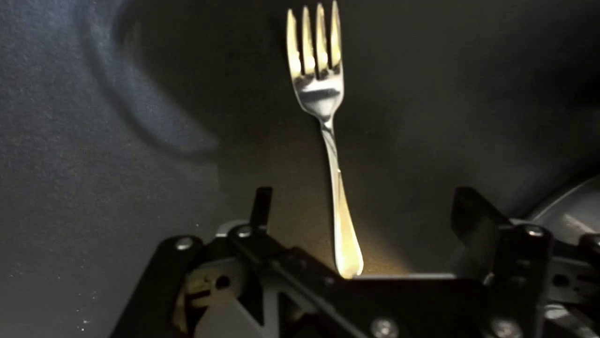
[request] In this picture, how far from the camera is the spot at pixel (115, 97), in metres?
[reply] 0.167m
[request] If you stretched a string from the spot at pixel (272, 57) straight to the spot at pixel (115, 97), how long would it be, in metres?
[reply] 0.078m
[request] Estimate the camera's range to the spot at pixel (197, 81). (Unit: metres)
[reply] 0.170m
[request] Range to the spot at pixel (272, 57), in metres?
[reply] 0.170m
